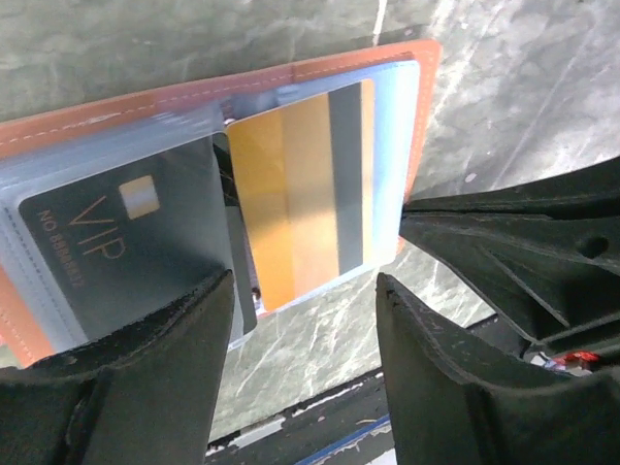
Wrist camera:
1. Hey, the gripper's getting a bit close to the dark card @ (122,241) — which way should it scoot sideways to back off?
right
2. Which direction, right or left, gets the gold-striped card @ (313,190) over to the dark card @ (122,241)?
left
